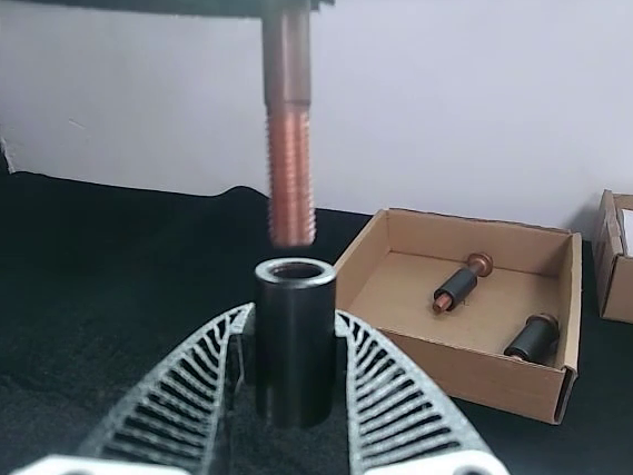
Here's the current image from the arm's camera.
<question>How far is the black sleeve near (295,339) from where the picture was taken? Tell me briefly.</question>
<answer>That's 11.6 cm.</answer>
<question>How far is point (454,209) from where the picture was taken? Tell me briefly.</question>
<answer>That's 47.6 cm.</answer>
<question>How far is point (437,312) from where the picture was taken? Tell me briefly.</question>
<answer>That's 35.8 cm.</answer>
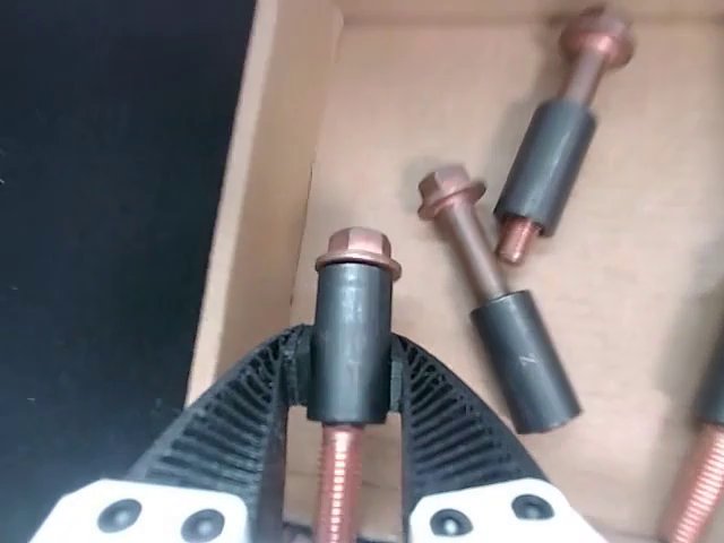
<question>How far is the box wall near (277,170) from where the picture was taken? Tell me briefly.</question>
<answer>That's 14.4 cm.</answer>
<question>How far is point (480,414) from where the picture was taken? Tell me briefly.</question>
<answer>That's 9.6 cm.</answer>
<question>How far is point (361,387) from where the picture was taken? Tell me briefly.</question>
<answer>That's 11.3 cm.</answer>
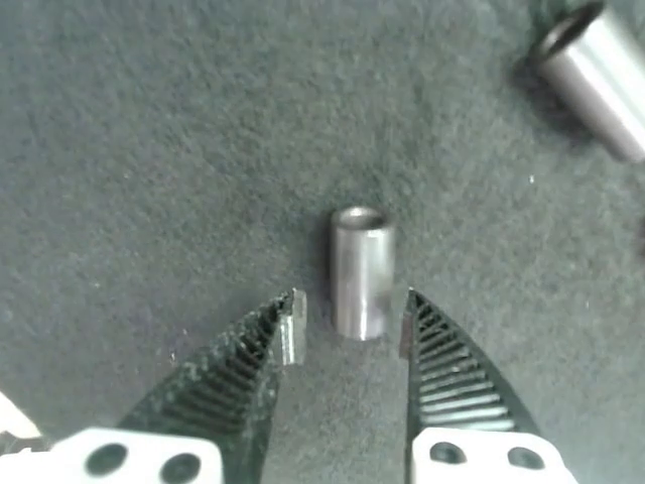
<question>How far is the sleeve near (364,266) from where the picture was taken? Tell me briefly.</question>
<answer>That's 13.4 cm.</answer>
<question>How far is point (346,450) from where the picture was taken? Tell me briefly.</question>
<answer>That's 18.7 cm.</answer>
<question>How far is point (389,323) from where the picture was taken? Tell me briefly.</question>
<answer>That's 16.0 cm.</answer>
